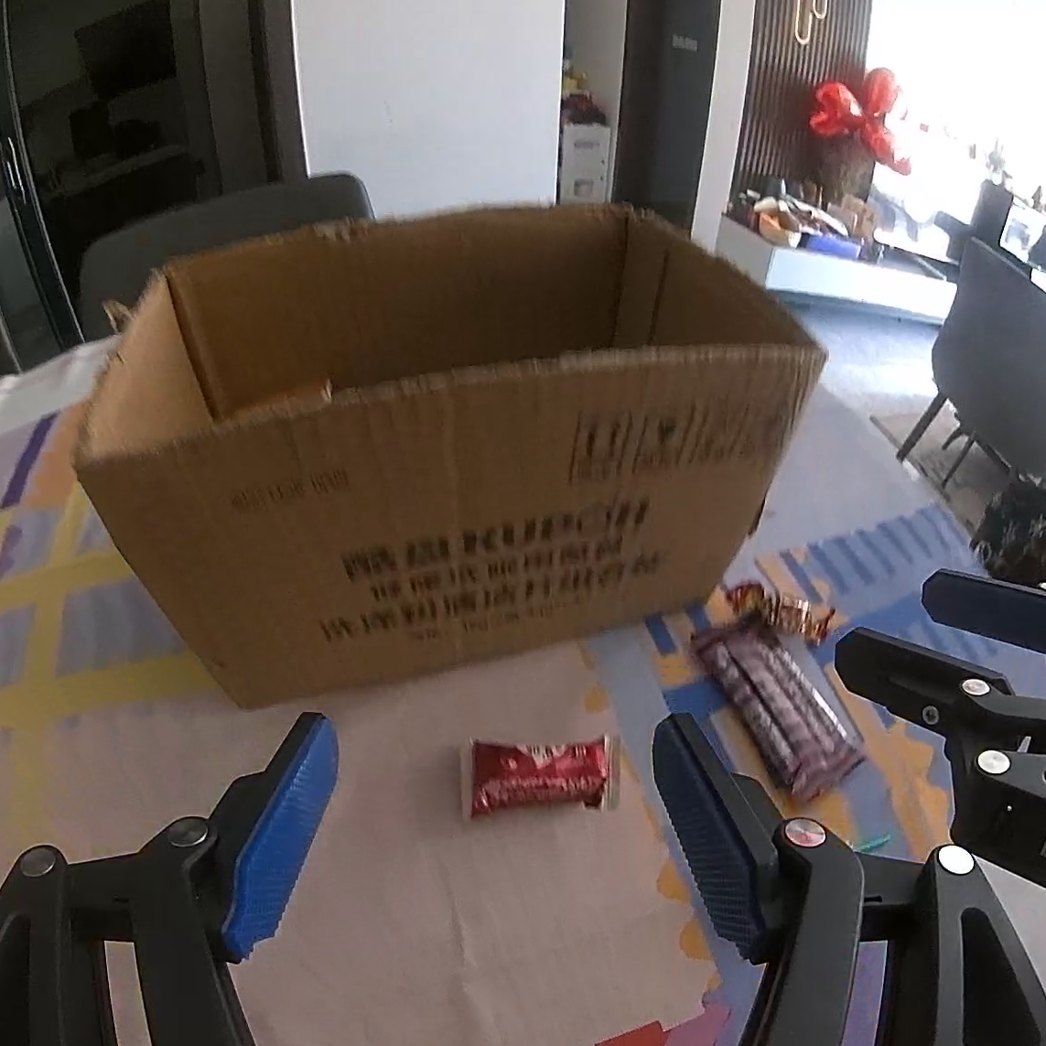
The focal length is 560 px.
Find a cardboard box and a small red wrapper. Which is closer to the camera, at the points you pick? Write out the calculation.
Cardboard box: pixel (544, 435), depth ≈ 14.7 cm
Small red wrapper: pixel (499, 774), depth ≈ 19.9 cm
Comparison: 14.7 < 19.9
Answer: cardboard box
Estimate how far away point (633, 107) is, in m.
2.321
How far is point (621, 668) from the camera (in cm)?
24.6
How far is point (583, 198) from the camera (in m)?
2.891
